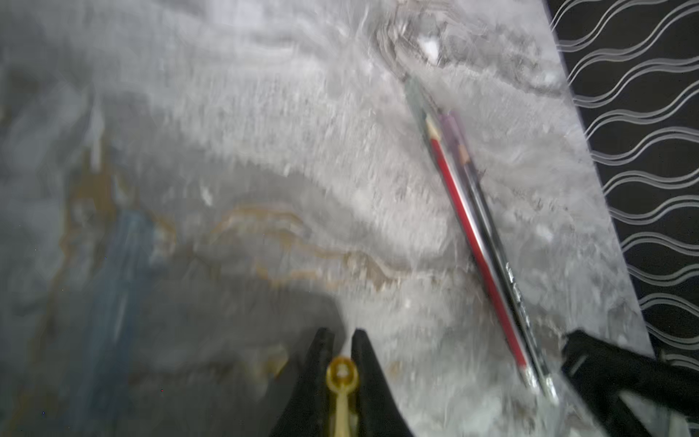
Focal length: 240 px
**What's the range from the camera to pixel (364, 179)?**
11.9 centimetres

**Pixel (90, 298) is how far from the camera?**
6.5 centimetres

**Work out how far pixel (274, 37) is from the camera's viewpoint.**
10.7 centimetres

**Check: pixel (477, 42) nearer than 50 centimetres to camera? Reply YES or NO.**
YES

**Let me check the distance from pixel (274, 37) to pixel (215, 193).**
7.0 centimetres

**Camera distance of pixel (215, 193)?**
8.5 centimetres

